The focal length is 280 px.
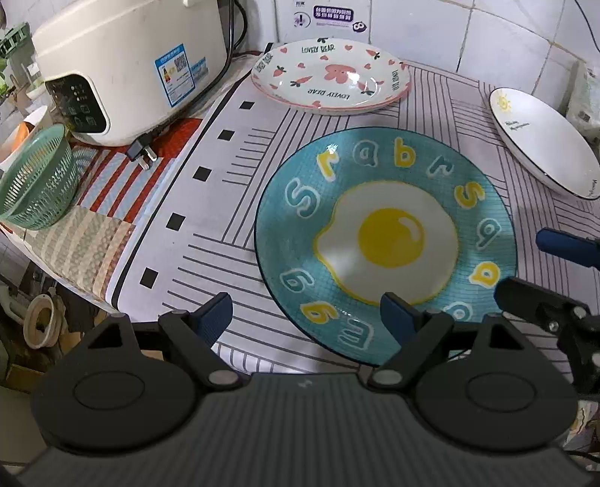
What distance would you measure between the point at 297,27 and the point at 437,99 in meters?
0.25

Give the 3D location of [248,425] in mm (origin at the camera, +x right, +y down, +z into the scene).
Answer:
(-10, 37, 43)

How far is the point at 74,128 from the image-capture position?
0.25m

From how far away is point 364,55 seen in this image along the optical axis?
337mm

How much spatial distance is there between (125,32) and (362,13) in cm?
32.4

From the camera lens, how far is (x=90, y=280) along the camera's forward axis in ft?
0.70

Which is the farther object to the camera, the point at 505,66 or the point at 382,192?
the point at 505,66

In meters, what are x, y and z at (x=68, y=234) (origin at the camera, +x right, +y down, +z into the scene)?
(-0.273, 0.003, 0.241)

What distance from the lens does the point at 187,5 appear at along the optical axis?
0.21 meters

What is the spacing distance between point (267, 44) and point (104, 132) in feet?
1.00

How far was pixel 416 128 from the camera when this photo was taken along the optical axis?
0.28 meters

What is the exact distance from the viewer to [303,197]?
0.726ft

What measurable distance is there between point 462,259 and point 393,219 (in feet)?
0.21

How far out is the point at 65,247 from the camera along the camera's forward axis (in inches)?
9.17

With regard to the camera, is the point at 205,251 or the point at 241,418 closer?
the point at 241,418

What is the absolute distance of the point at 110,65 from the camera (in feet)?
0.61

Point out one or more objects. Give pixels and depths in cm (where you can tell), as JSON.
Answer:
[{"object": "green plastic basket", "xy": [38, 180]}, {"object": "sun drawing", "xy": [503, 102], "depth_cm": 27.9}, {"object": "white rice cooker", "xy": [124, 67], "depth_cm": 19.8}]

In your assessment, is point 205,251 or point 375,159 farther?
point 375,159
